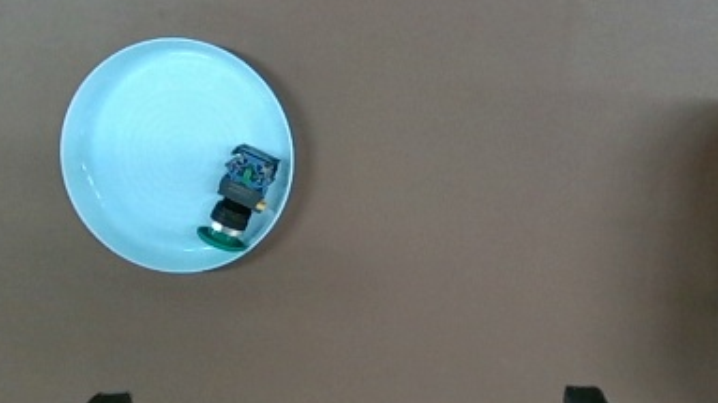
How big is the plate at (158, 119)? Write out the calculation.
Real size ≈ 18.4 cm
Edges: (177, 38), (177, 272)
Apparent size = 272 - 38 = 234 px
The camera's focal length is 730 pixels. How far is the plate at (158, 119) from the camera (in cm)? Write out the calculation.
Depth = focal length * real size / apparent size = 730 * 18.4 / 234 = 57.4 cm
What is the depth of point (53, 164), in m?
0.59
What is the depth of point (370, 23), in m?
0.56
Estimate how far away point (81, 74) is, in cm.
57.9
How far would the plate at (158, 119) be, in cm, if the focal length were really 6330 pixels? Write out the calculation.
Depth = focal length * real size / apparent size = 6330 * 18.4 / 234 = 497.7 cm
